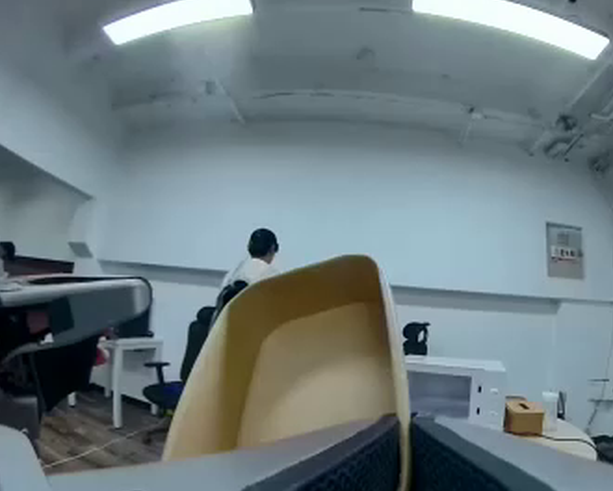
Operator: If I'm looking through this camera, how far away is the surface at (361,188) (centimeters)? Format: JSON
Robot: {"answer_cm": 259}
Operator: Need depth of the surface at (190,237) from the camera. Measure in centimeters. Format: JSON
Robot: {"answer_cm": 293}
Operator: When you look at this picture and think about how far things are from the camera, which would you say is nearer, the surface at (242,229) or the surface at (500,212)? Format: JSON
Robot: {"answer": "surface at (500,212)"}
Operator: Identify whichever of the surface at (201,177) and the surface at (502,348) lies farther from the camera. Format: JSON
Robot: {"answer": "surface at (201,177)"}
Operator: The surface at (242,229) is how far from the surface at (201,177) (centimeters)? Format: JSON
Robot: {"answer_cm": 81}
Operator: Checking: how far is the surface at (502,348) from the surface at (190,237) (centimeters)? Format: JSON
Robot: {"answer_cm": 321}
